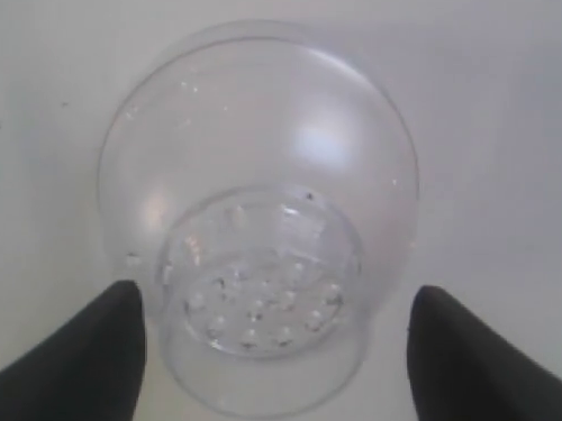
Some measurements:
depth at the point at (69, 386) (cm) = 8.0
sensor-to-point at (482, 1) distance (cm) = 15.2
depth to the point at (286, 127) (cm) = 16.1
